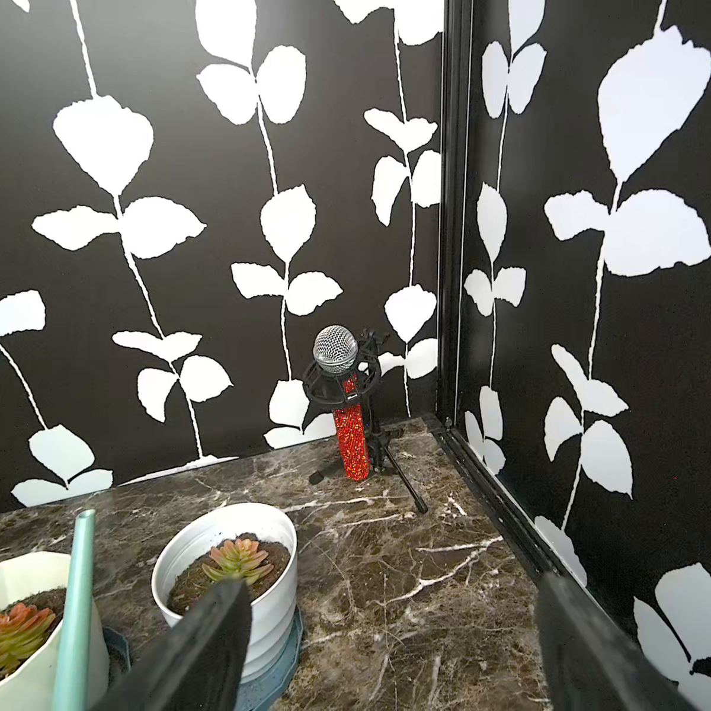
The approach depth from the fingertips to the white ribbed pot at (260, 519) is about 25.6 cm.
The horizontal offset in the image from the tool tip to the white ribbed pot at (260, 519) is 14.1 cm left.
Compared with the jaws, the black tripod stand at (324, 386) is off to the left.
I need to move sideways to line up with the microphone at (336, 344), and the move is 6.2 cm left.
